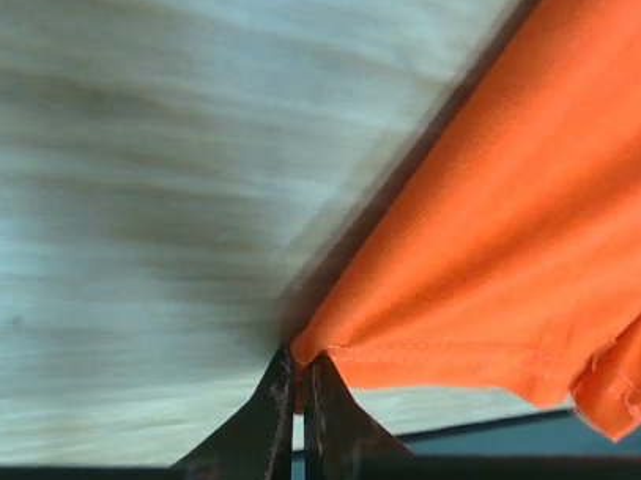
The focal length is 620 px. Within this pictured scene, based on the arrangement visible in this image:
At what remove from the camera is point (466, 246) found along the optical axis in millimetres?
137

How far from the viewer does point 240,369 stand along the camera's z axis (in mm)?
145

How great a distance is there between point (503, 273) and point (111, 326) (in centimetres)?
8.9

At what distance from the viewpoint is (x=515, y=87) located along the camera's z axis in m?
0.107

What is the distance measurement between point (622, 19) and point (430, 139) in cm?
3.6

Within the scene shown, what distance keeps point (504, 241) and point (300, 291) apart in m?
0.048

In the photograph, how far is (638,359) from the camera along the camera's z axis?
0.215 metres

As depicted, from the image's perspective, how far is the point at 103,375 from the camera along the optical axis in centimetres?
12.7

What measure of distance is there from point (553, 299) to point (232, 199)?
0.345 ft

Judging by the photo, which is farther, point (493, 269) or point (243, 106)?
point (493, 269)

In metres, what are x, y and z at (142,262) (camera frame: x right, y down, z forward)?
(-0.031, 0.004, 0.108)

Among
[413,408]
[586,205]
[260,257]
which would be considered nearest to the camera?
[260,257]

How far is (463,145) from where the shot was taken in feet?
0.370

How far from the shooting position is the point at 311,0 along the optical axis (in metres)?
0.086

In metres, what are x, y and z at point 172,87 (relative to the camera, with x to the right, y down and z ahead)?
(-0.020, -0.021, 0.087)

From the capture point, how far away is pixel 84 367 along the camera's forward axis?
0.123 meters

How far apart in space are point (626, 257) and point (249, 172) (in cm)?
11.8

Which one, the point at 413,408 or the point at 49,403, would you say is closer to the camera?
the point at 49,403

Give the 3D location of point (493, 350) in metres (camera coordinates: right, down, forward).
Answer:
(0.051, 0.032, 0.179)

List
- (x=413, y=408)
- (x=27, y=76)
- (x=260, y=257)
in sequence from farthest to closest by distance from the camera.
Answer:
(x=413, y=408)
(x=260, y=257)
(x=27, y=76)

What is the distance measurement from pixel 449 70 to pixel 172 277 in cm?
6.0

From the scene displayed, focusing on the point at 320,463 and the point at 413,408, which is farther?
the point at 413,408

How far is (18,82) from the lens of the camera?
7.8 cm
